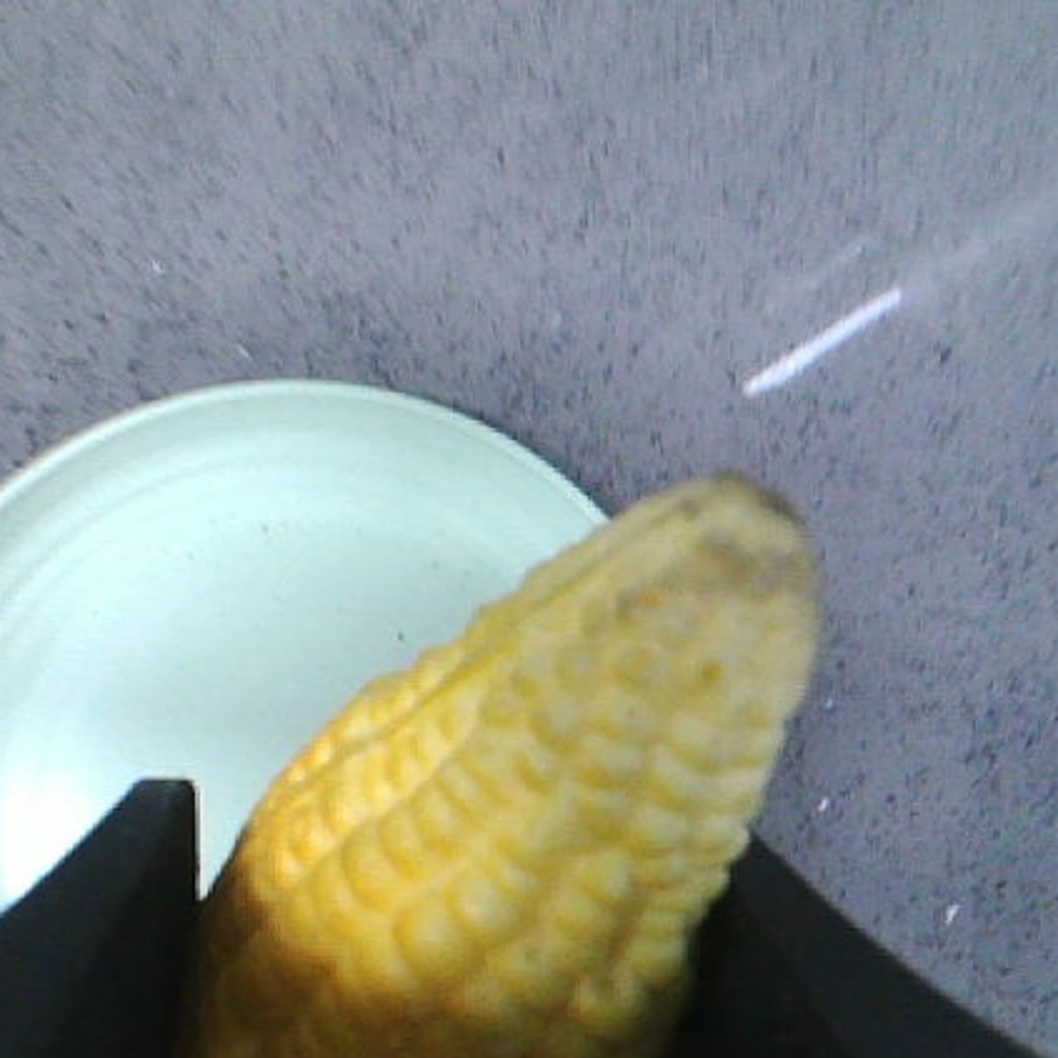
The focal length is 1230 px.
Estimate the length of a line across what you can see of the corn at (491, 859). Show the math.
Physical size ~ 3.7 cm
Opposite edges: (280, 778), (689, 935)
Size in pixels = sqrt((689 - 280)**2 + (935 - 778)**2) = 438 px
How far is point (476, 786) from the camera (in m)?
0.094
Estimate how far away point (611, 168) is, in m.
0.336
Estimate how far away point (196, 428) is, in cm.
28.0
